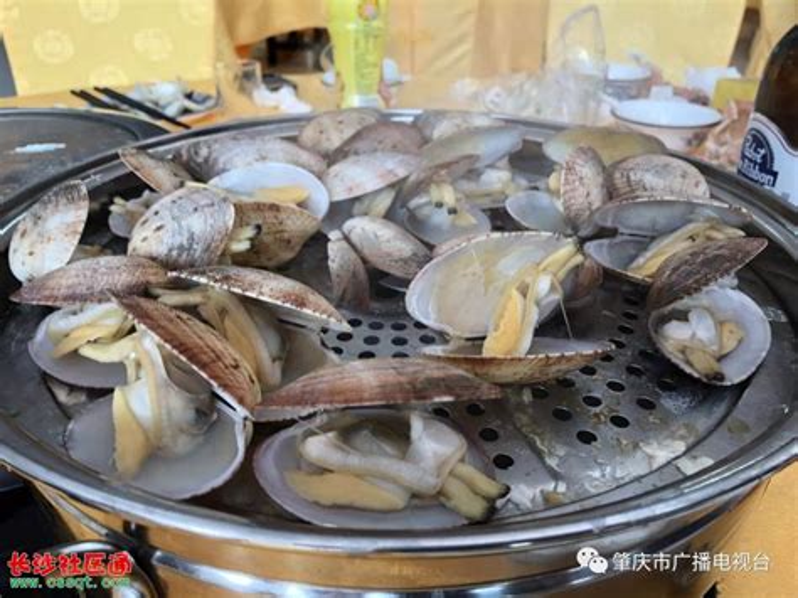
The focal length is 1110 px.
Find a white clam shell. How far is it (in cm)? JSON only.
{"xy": [160, 467], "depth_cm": 42.4}
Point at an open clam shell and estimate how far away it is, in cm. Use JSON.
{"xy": [374, 388], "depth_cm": 40.2}
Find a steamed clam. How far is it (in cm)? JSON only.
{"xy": [659, 231], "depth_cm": 55.9}
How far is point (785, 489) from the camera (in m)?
0.546
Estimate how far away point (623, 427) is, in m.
0.464
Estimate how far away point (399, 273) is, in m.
0.541
